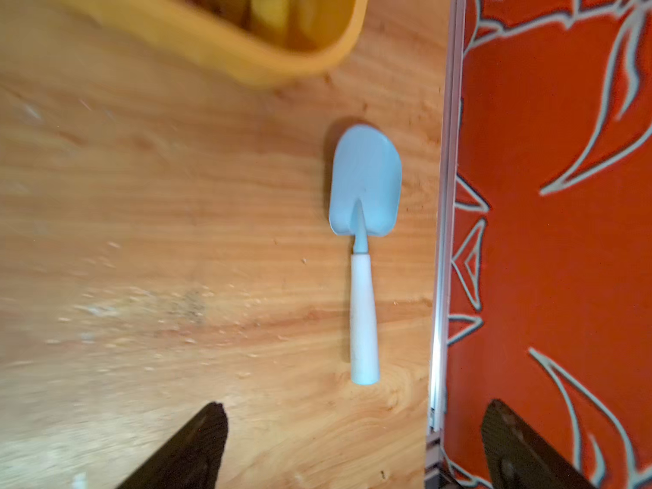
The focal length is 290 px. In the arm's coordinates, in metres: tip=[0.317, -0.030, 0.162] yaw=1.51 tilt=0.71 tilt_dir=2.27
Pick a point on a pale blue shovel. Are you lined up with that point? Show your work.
Pale blue shovel: pixel (363, 314)
Where the gripper would land if lowered vertically: (255, 324)
Offset right in the picture ~ 0.085 m
Offset up in the picture ~ 0.002 m
Picture right, in the arm's axes = (cos(yaw), sin(yaw)) = (cos(1.51), sin(1.51)) = (0.061, 0.998)
Picture up, in the arm's axes = (-sin(yaw), cos(yaw)) = (-0.998, 0.061)
Move = offset right * picture right + offset up * picture up = 0.085 * (0.061, 0.998) + 0.002 * (-0.998, 0.061) = (0.003, 0.085) m
Goal = tip + move = (0.317, -0.030) + (0.003, 0.085) = (0.320, 0.055) m
Distance to move = sqrt(0.003**2 + 0.085**2) = 0.085 m
Lined up (within 0.02 m)? 0.085 >= 0.02, so no
